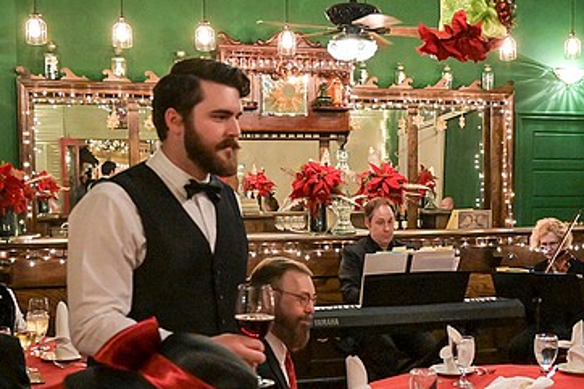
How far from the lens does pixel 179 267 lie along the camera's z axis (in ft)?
8.29

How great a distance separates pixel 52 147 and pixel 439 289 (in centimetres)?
534

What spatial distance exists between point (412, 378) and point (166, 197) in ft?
3.49

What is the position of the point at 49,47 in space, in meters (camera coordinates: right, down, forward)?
(-2.55, -1.54, 9.42)

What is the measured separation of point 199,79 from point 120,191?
0.39 metres

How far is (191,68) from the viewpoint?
2.55 metres

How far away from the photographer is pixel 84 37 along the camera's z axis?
9510 mm

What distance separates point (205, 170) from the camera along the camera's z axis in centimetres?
261

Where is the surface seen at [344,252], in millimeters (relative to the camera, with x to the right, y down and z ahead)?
(395, 435, 6431)

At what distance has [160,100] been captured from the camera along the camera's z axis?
261 cm

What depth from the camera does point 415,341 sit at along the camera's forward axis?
6.10m

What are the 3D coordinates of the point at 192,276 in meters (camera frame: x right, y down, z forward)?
(-0.29, 0.24, 2.55)

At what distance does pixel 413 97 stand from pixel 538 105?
1.64m

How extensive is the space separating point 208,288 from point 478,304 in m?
3.68

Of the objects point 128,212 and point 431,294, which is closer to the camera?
point 128,212

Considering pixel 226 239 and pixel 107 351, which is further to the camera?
pixel 226 239

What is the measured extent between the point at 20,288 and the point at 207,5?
4471mm

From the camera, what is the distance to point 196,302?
2.57 metres

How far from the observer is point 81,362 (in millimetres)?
4264

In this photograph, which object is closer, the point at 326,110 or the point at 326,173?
the point at 326,173

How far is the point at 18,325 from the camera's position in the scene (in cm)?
504

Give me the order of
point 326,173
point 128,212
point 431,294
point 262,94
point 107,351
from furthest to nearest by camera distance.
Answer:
point 262,94, point 326,173, point 431,294, point 128,212, point 107,351

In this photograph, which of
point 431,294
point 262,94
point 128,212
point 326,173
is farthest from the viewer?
point 262,94
